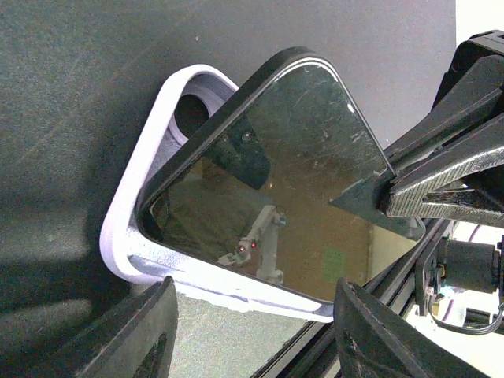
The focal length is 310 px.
In the robot's wrist image, does the tool tip move up or down to aim at the lavender case near (130, 229)?
a) up b) down

a

sideways offset the lavender case near (130, 229) vs gripper
a) left by 3.7 cm b) right by 3.7 cm

a

depth from camera for the lavender case near (130, 229)
a) 4.2 cm b) 9.1 cm

b

